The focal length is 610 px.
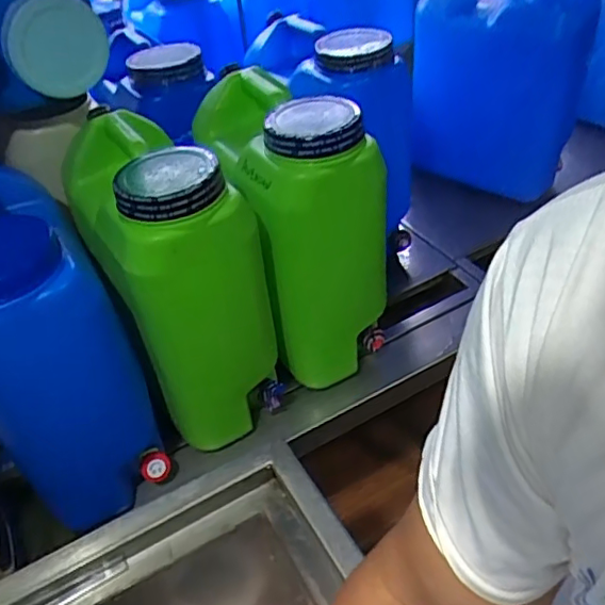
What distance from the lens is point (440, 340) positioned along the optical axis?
108.9 cm

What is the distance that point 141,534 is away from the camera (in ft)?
1.880

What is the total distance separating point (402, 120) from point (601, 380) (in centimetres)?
93.9

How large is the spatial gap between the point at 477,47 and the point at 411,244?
431 millimetres

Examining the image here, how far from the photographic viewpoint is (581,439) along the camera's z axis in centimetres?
24.6

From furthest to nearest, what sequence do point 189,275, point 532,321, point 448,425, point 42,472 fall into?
1. point 42,472
2. point 189,275
3. point 448,425
4. point 532,321

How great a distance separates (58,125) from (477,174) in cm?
83.8

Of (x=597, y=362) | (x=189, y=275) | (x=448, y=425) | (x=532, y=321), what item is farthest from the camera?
(x=189, y=275)

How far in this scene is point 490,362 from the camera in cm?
28.8

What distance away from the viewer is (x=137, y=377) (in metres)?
0.802

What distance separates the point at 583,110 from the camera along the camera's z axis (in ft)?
4.533

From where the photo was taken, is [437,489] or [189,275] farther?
[189,275]

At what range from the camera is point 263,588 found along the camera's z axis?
2.442 ft

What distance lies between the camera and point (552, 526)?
28.7 cm

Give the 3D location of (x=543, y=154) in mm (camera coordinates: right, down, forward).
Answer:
(539, -330, 1366)

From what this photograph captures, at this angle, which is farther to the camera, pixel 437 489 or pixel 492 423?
pixel 437 489

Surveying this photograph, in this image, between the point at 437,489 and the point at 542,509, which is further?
the point at 437,489

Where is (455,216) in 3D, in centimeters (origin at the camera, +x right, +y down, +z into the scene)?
(33.5, -18.8, 133.8)

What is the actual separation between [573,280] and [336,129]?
541mm

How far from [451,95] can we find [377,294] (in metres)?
0.562

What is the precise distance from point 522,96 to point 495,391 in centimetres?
115.8

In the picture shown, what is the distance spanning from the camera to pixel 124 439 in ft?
2.764

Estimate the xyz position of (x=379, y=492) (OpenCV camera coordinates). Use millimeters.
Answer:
(207, 509, 1634)
